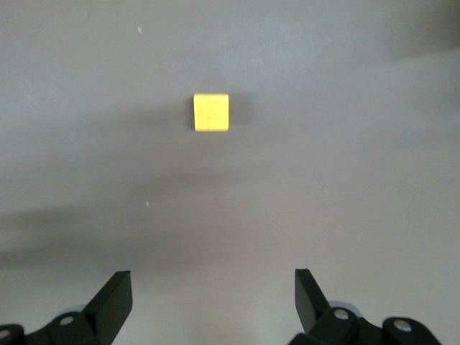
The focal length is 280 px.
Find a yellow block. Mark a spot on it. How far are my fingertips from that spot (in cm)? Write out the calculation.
Where the fingertips would meet: at (213, 274), depth ≈ 16.4 cm
Yellow block: at (211, 106), depth ≈ 39.6 cm
Forward = object depth - fingertip depth = 39.6 - 16.4 = 23.2 cm
Right of the fingertips ≈ -1.8 cm
Down from the fingertips ≈ -15.6 cm
Distance = sqrt(forward^2 + right^2 + down^2) = sqrt(23.2^2 + (-1.8)^2 + (-15.6)^2) = 28.0 cm
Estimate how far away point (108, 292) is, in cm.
12.5
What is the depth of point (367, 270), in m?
0.542
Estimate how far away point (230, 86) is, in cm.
43.0
